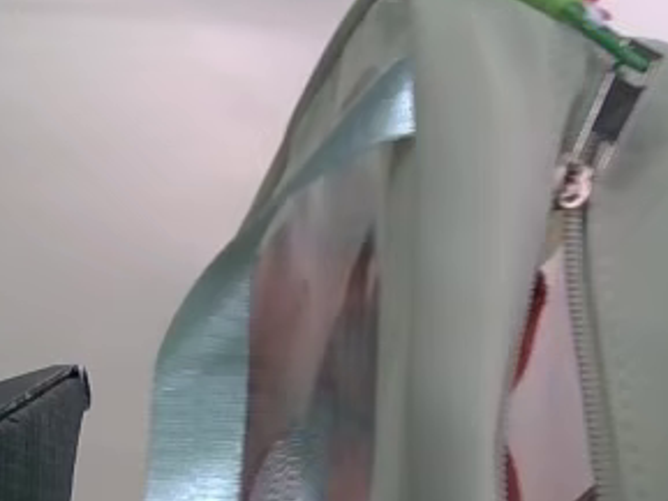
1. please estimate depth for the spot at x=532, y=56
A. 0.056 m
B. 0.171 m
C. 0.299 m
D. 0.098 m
B.
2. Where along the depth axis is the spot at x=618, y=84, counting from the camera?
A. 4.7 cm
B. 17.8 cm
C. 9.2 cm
B.
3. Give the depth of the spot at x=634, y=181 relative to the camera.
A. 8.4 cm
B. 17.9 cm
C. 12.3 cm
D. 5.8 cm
B.
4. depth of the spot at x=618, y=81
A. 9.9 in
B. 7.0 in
B.
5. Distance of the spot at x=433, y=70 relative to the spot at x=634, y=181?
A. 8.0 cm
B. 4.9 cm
B.
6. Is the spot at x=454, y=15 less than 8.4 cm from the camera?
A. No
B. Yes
A.
